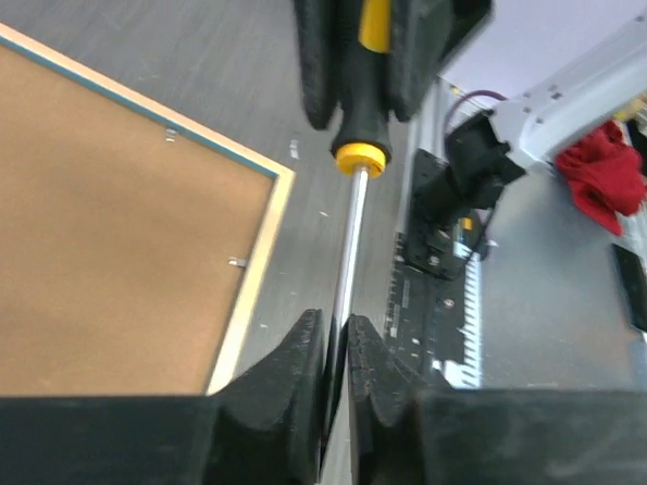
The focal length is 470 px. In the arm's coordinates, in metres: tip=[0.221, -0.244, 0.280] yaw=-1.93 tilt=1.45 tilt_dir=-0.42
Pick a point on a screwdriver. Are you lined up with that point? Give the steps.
Screwdriver: pixel (361, 149)
Spot straight below the gripper: (181, 454)
Gap right in the picture ≈ -0.002 m
Gap up in the picture ≈ 0.049 m
Picture right, in the arm's axes = (cos(yaw), sin(yaw)) = (cos(-1.93), sin(-1.93)) = (-0.352, -0.936)
Picture up, in the arm's axes = (-sin(yaw), cos(yaw)) = (0.936, -0.352)
Move = gap right * picture right + gap up * picture up = -0.002 * (-0.352, -0.936) + 0.049 * (0.936, -0.352) = (0.047, -0.015) m
Goal = tip + move = (0.221, -0.244) + (0.047, -0.015) = (0.268, -0.259) m
Distance to move = sqrt(0.047^2 + (-0.015)^2) = 0.049 m
Lined up (within 0.02 m)? 0.049 >= 0.02, so no
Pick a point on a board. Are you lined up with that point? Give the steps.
Board: pixel (73, 207)
Spot straight below the gripper: (181, 454)
Gap right in the picture ≈ -0.122 m
Gap up in the picture ≈ 0.182 m
Picture right, in the arm's axes = (cos(yaw), sin(yaw)) = (cos(-1.93), sin(-1.93)) = (-0.352, -0.936)
Picture up, in the arm's axes = (-sin(yaw), cos(yaw)) = (0.936, -0.352)
Move = gap right * picture right + gap up * picture up = -0.122 * (-0.352, -0.936) + 0.182 * (0.936, -0.352) = (0.213, 0.050) m
Goal = tip + move = (0.221, -0.244) + (0.213, 0.050) = (0.434, -0.194) m
Distance to move = sqrt(0.213^2 + 0.050^2) = 0.219 m
Lined up (within 0.02 m)? 0.219 >= 0.02, so no
